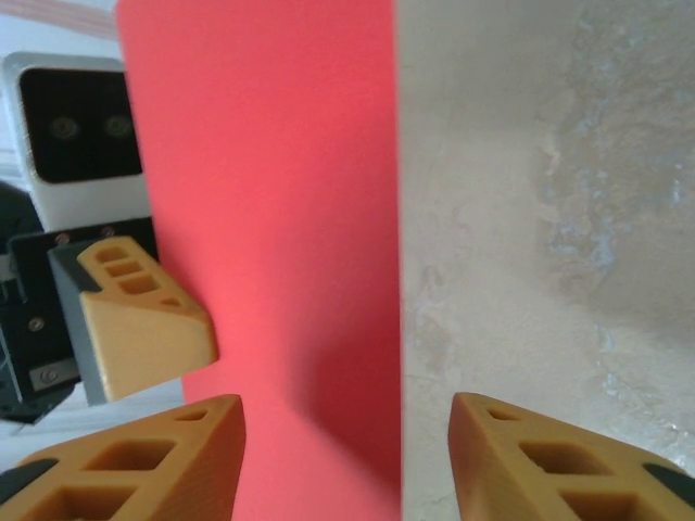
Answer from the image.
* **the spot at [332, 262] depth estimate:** 3 in
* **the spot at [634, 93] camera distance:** 8 in
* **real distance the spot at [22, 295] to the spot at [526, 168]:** 11 in
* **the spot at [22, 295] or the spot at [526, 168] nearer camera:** the spot at [22, 295]
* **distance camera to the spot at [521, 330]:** 11 in
